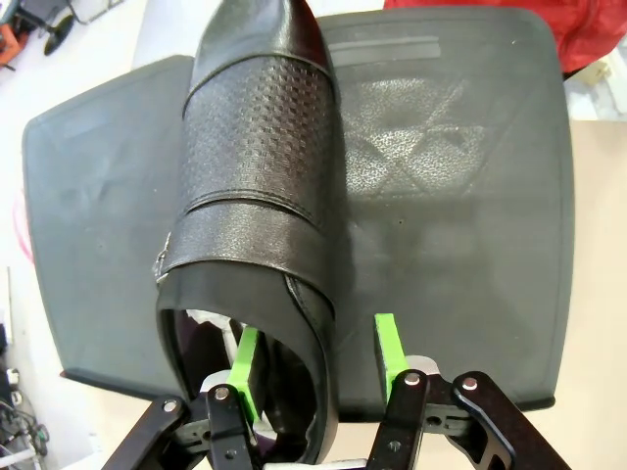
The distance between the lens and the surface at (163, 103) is 208 millimeters.
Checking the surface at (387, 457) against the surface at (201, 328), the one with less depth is the surface at (387, 457).
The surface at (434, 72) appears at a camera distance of 172 millimeters.
